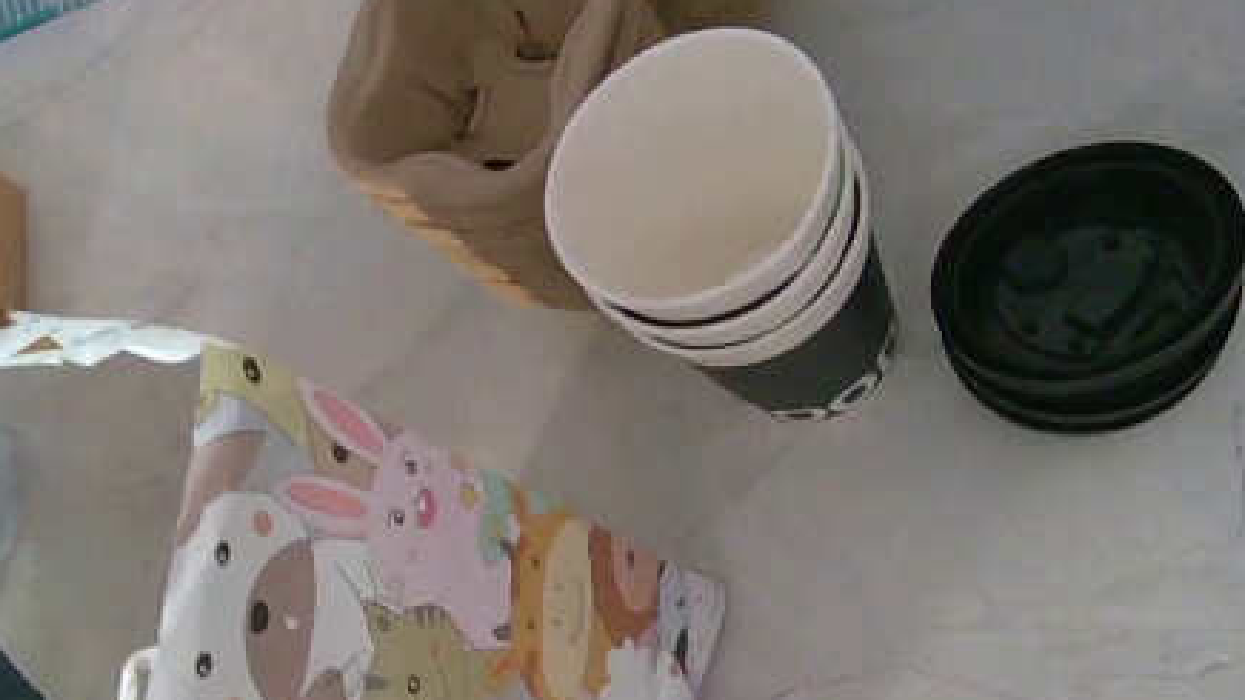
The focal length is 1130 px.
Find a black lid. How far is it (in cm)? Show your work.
Location: (1086, 287)
Edges: (935, 285), (1240, 285)
Size in pixels = 1240 - 935 = 305 px
Physical size ~ 9.0 cm
Depth = focal length * physical size / size in pixels = 1130 * 9.0 / 305 = 33.3 cm
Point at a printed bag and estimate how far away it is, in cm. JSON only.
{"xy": [418, 684], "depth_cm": 25.3}
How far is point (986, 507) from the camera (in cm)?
39.4
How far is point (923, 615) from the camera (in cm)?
39.6
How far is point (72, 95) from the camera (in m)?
0.74
